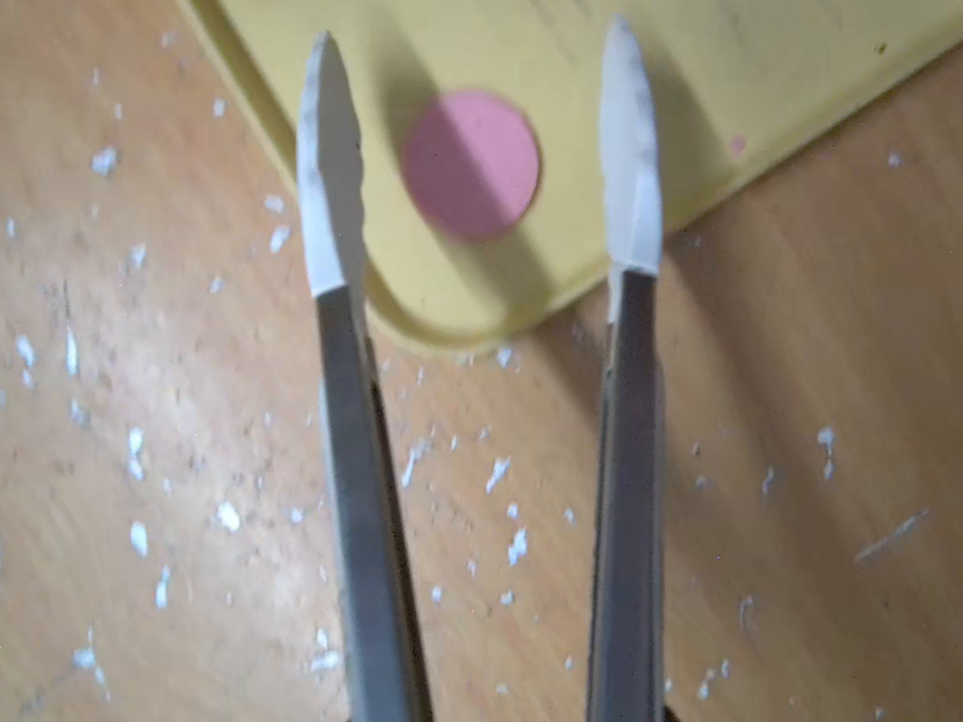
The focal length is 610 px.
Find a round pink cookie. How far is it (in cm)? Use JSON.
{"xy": [469, 159], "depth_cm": 19.5}
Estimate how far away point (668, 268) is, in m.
0.20
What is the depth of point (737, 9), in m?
0.20
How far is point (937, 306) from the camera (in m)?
0.21
